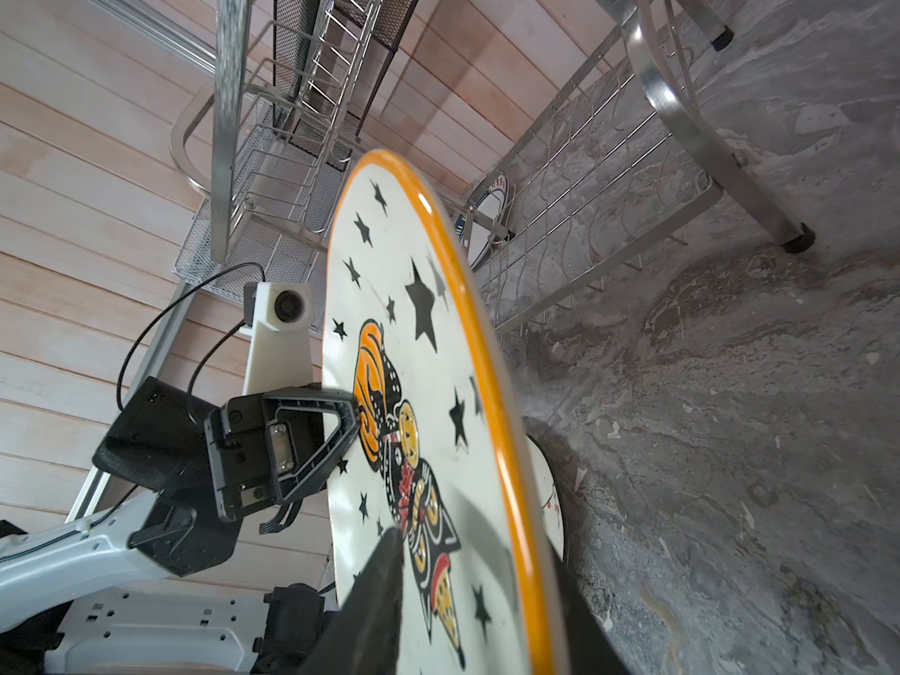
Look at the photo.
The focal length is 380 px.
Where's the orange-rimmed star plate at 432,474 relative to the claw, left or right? The answer is left.
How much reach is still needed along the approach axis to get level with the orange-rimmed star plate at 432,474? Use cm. Around 2.1 centimetres to go.
